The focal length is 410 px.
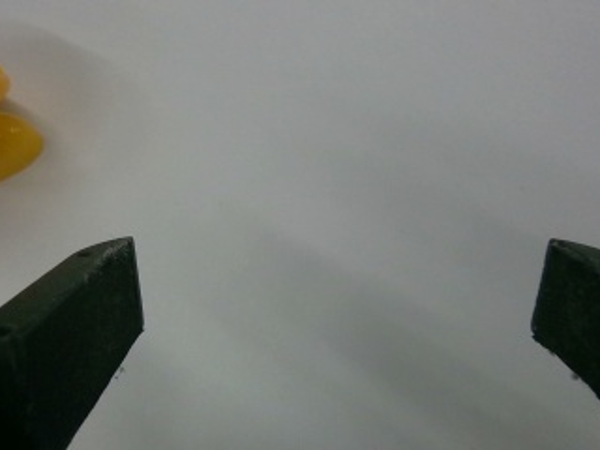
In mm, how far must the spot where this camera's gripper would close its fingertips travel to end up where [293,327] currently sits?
49

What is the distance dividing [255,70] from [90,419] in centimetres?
17.3

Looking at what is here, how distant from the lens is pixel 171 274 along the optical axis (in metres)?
0.161

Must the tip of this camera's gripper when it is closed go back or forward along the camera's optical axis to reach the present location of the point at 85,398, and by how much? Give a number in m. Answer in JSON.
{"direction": "back", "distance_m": 0.040}

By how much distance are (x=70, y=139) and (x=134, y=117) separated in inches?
1.26

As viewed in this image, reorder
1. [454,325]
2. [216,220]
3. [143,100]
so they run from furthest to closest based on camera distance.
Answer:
[143,100]
[216,220]
[454,325]

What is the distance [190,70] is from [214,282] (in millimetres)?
122

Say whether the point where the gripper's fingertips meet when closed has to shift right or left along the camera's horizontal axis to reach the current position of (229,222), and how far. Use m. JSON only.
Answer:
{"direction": "left", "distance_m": 0.038}

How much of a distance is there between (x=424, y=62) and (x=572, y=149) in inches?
3.23

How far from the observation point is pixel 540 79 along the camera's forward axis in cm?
20.3

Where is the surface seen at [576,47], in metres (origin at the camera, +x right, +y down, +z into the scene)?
(0.146, -0.093, 0.213)

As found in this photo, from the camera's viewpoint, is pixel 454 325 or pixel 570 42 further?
pixel 570 42

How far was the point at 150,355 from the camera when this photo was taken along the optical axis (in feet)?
0.479

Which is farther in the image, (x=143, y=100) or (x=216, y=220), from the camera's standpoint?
(x=143, y=100)

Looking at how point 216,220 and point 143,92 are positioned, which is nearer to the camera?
point 216,220

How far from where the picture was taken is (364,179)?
0.178 meters

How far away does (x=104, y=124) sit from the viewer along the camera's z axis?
20.0 centimetres

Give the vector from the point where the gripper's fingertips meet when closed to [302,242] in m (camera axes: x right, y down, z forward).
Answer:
(-0.008, 0.001, 0.053)

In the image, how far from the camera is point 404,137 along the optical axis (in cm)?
18.8

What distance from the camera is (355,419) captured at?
0.134 metres

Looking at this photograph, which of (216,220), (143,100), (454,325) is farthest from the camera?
(143,100)

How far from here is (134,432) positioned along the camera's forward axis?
0.441ft

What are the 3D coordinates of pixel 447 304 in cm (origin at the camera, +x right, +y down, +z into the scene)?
(5.4, 2.9, 15.0)

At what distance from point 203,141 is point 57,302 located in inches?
5.38

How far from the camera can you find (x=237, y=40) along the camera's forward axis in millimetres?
226

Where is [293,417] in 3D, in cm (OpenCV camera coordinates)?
(-0.2, 6.4, 13.5)

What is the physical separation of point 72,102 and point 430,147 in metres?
0.181
